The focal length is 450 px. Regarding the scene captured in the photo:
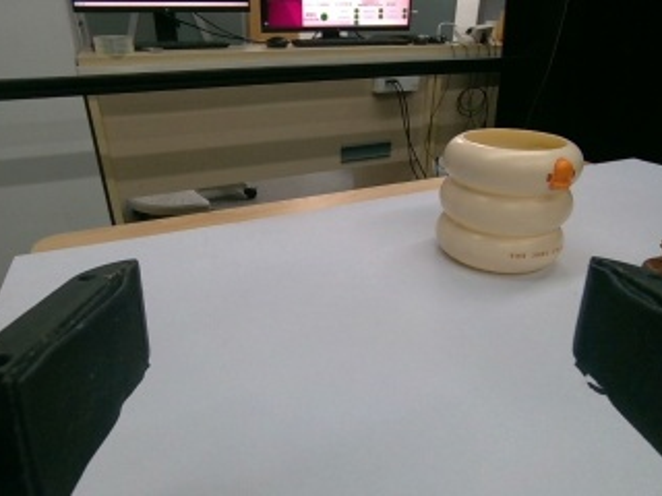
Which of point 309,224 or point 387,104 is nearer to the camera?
point 309,224

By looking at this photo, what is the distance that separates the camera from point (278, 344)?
0.282 meters

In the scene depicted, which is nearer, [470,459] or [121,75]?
[470,459]

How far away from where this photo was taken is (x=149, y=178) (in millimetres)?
1410

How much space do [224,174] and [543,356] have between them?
1.362 m

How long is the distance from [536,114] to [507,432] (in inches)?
57.15

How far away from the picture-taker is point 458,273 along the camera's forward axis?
0.368 m

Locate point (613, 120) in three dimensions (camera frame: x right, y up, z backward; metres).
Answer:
(0.908, 0.411, -1.480)

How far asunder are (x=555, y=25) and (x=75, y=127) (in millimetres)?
1433

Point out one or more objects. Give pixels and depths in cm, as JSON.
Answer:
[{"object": "cup", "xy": [505, 203], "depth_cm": 33.8}]

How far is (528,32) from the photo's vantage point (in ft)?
4.600

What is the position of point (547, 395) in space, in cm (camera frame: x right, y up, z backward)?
(11.6, -8.0, -24.6)

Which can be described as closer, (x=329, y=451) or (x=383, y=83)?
(x=329, y=451)

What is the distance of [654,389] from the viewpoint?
74 mm

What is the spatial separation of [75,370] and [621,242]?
0.472m

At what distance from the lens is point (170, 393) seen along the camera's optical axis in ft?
0.795

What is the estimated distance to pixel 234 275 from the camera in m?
0.362

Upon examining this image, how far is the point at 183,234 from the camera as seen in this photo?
43.4 cm
